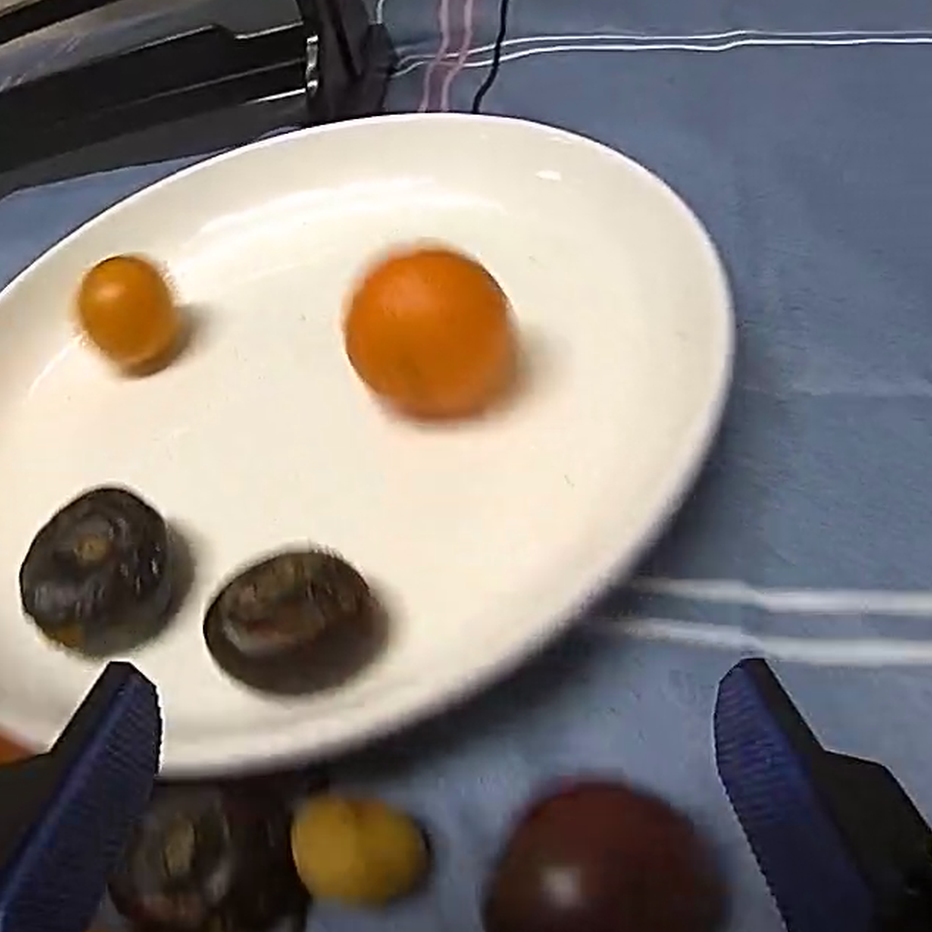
Input: distance from camera to the white plate?
[A] 111.7 centimeters
[B] 22.5 centimeters
[C] 38.4 centimeters
[D] 65.5 centimeters
Output: B
Input: distance from camera to the small orange at (431, 343)?
[A] 35.4 centimeters
[B] 23.2 centimeters
Output: B
Input: What's the grasp width for the small orange at (431, 343)?
[A] 8.2 centimeters
[B] 4.4 centimeters
Output: B
Input: How much is the distance from the small orange at (431, 343) to the white plate at (488, 528)?
[A] 2.3 centimeters
[B] 1.6 centimeters
[C] 5.0 centimeters
[D] 3.4 centimeters
Output: C
